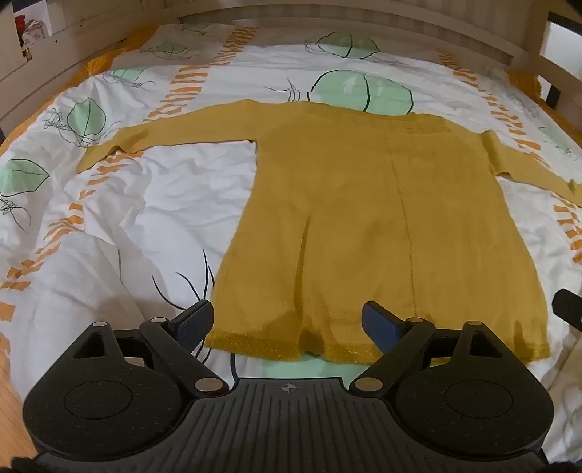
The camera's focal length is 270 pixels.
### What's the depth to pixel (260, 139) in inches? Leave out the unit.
15.5

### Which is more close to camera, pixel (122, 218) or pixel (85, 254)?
pixel (85, 254)

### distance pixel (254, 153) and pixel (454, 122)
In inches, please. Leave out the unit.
16.3

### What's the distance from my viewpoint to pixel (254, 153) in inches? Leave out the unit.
14.8

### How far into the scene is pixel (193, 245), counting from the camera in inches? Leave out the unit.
10.7

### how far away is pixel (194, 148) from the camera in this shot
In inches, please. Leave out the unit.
15.3

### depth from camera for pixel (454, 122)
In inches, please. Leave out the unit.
17.3

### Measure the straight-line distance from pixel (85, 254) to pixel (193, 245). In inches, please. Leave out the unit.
4.5

